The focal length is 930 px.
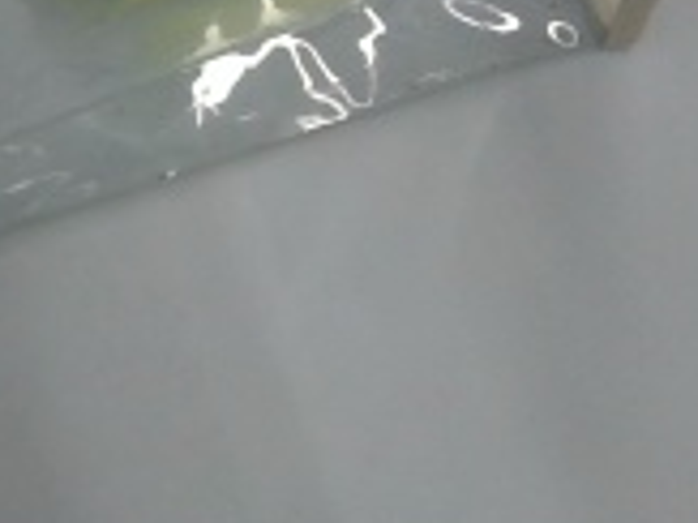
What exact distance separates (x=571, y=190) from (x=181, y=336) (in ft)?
0.407

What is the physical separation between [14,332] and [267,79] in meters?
0.104

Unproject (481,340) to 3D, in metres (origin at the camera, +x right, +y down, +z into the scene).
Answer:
(0.038, 0.023, 0.275)

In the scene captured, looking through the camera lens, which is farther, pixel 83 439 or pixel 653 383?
pixel 653 383

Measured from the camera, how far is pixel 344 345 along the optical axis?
0.270 metres

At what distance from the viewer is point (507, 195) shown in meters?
0.283

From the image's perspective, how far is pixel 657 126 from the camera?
0.293 meters

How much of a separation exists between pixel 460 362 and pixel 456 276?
0.082ft

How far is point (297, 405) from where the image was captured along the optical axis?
265mm

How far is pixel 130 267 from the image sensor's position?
0.265m

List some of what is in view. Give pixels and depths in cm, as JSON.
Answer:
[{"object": "box", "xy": [79, 143], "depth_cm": 26.7}]

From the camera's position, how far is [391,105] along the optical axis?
0.281m

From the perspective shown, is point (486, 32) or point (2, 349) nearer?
point (2, 349)

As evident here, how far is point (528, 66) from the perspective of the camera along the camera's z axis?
0.290 meters

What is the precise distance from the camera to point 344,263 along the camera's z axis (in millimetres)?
273

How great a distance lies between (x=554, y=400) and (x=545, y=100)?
0.297 feet

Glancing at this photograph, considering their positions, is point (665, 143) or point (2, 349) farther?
point (665, 143)

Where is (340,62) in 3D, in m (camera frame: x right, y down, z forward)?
(-0.003, -0.060, 0.281)
